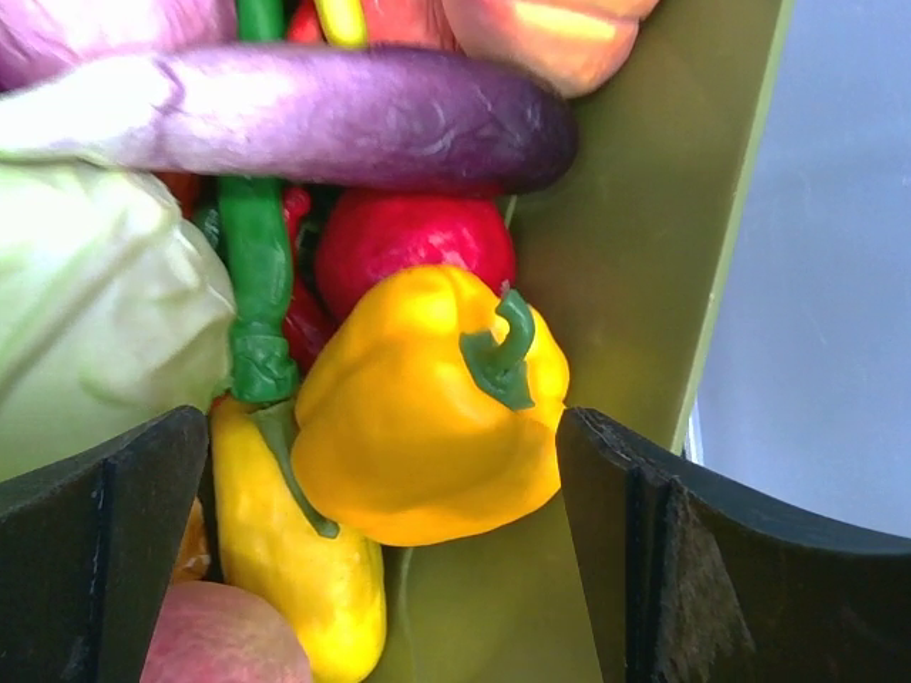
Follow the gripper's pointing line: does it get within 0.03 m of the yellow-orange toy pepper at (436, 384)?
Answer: Yep
